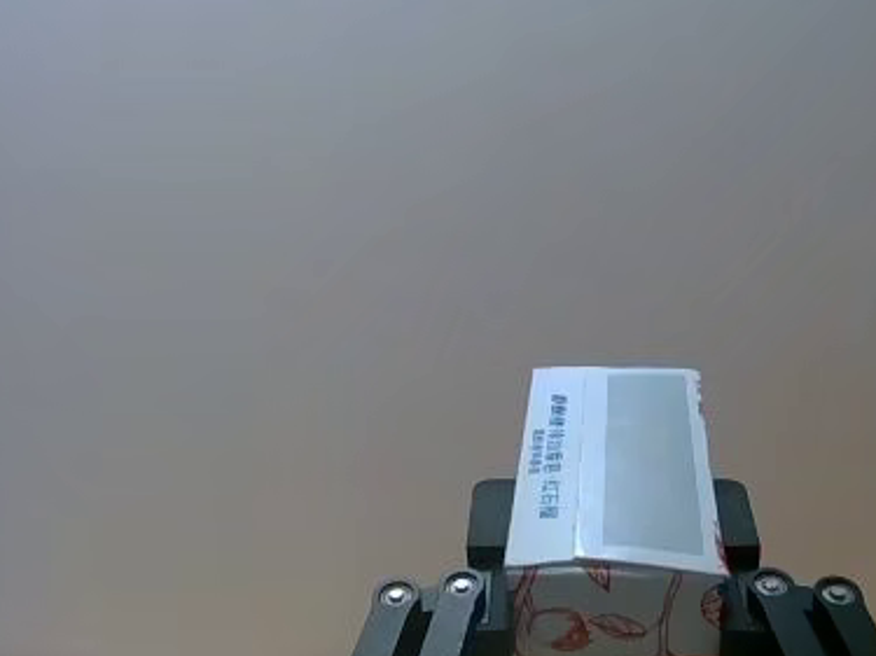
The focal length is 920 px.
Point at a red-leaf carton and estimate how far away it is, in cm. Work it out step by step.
Location: (615, 566)
Endpoints: (509, 539), (717, 533)
Size in pixels = √((717 - 509)² + (539 - 533)²) = 208 px
True size ≈ 3.4 cm
Distance = focal length · true size / size in pixels = 920 · 3.4 / 208 = 15.0 cm
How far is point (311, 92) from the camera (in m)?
0.459
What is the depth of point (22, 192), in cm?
50.4
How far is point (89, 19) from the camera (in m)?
0.484
